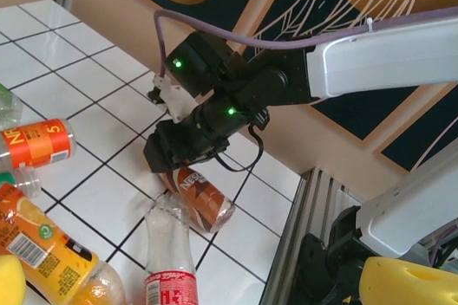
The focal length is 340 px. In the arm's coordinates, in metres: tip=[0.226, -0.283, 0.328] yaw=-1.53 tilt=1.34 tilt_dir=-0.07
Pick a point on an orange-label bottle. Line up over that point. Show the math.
Orange-label bottle: pixel (7, 224)
Going straight down, the gripper lands: below the image
Gap right in the image ~ -0.084 m
Gap up in the image ~ 0.143 m
Image right, in the arm's axes = (cos(yaw), sin(yaw)) = (cos(-1.53), sin(-1.53)) = (0.041, -0.999)
Image up, in the arm's axes = (-sin(yaw), cos(yaw)) = (0.999, 0.041)
Move = gap right * image right + gap up * image up = -0.084 * (0.041, -0.999) + 0.143 * (0.999, 0.041) = (0.139, 0.090) m
Target = tip + move = (0.226, -0.283) + (0.139, 0.090) = (0.365, -0.193) m
Distance to move = sqrt(0.139**2 + 0.090**2) = 0.166 m
Lined up already (within 0.02 m)? 0.166 >= 0.02, so no
